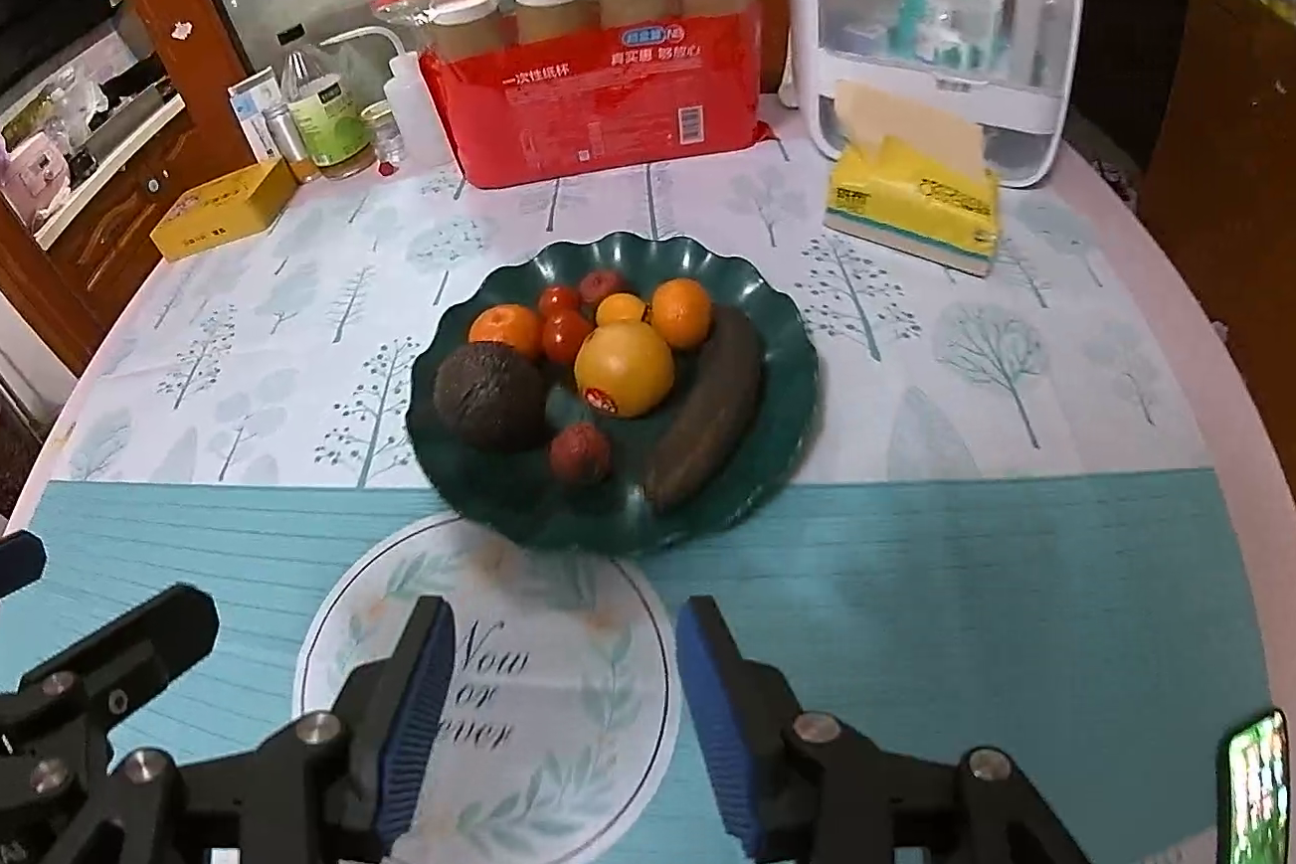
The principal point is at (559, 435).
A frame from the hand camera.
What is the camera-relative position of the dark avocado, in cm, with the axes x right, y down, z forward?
[-4.0, -2.9, 31.5]
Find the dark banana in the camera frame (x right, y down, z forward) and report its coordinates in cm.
[7.3, -2.0, 30.3]
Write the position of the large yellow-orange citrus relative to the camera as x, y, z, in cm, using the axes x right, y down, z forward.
[3.1, -4.3, 31.5]
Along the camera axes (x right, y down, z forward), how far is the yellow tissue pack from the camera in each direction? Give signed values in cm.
[24.8, -17.8, 36.0]
